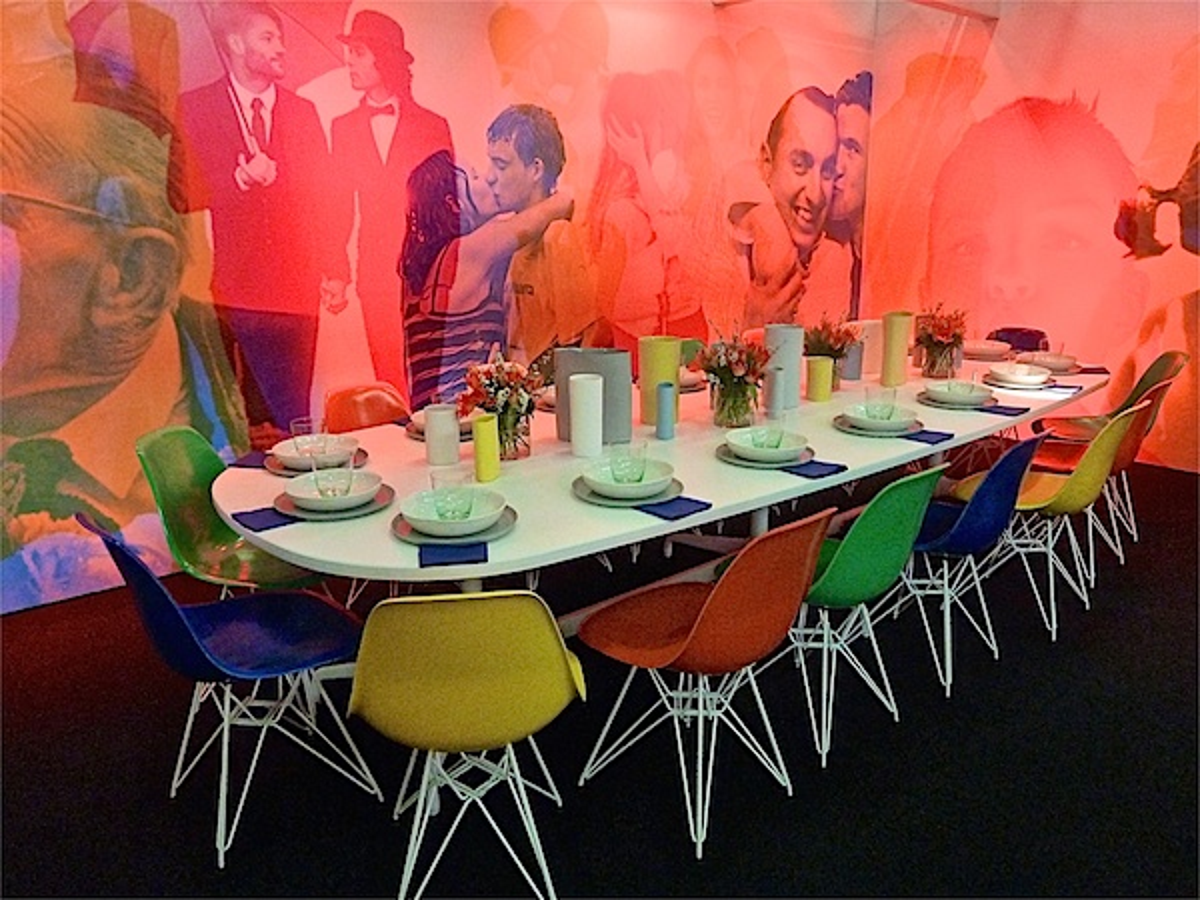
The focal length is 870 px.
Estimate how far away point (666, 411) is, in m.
2.782
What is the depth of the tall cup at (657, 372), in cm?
305.2
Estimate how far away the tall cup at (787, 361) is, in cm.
317.2
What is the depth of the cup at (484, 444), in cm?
232.6
